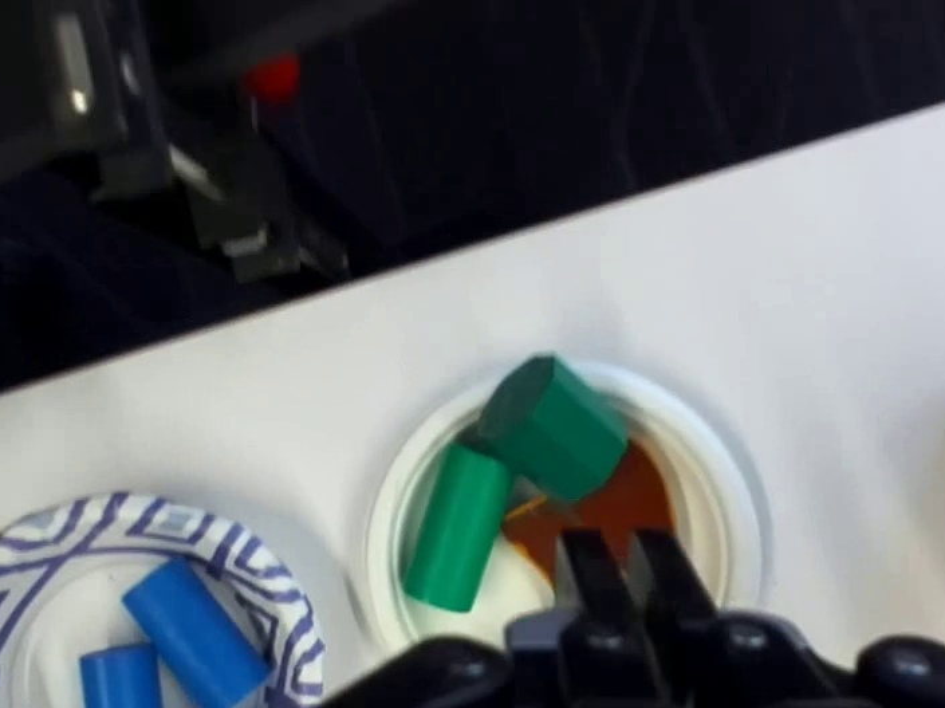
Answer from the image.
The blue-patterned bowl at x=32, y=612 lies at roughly 39.1 cm from the camera.
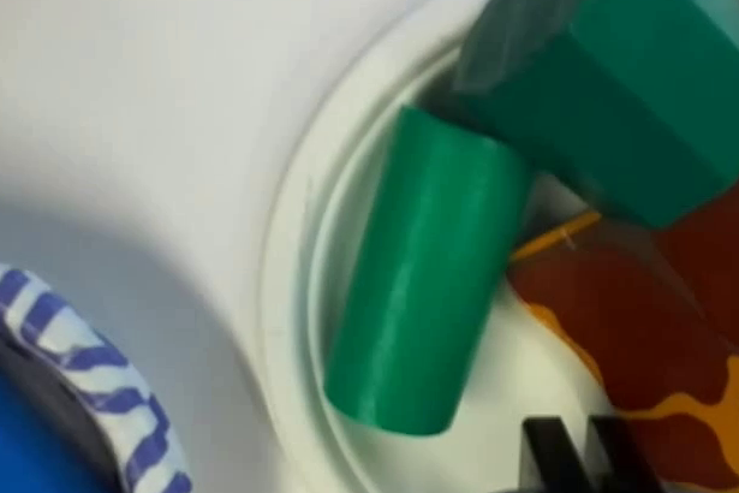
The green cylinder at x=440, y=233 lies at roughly 17.0 cm from the camera.
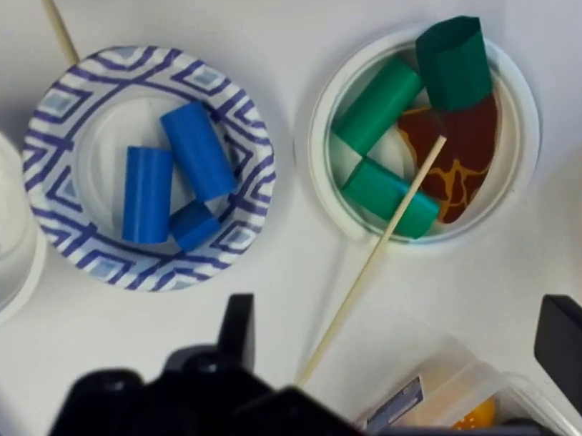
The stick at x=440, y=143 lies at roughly 32.0 cm from the camera.
